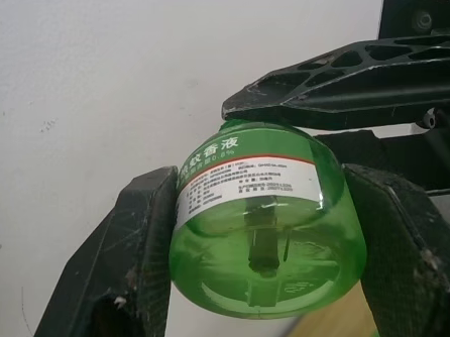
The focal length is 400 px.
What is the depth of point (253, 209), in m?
0.07
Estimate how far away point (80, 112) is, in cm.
27.8
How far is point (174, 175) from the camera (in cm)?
9.4
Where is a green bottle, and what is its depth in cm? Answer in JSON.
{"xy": [269, 242], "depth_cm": 7.5}
